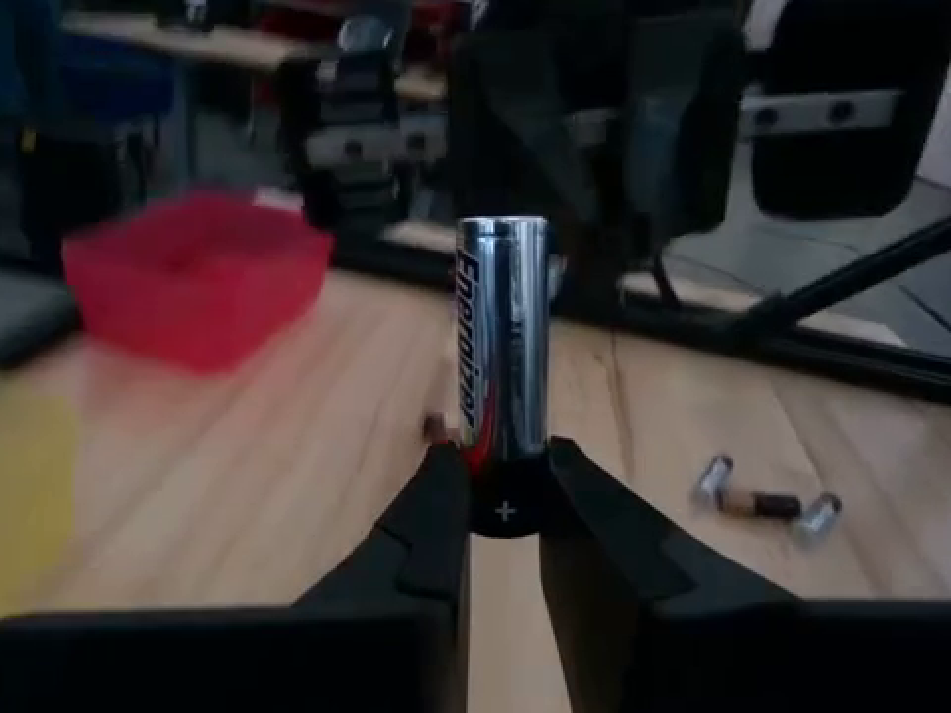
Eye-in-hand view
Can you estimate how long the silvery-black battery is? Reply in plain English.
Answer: It's about 0.049m long.
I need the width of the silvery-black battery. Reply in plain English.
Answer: Around 0.013m across.
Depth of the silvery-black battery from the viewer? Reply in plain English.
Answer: Depth: 0.096m.
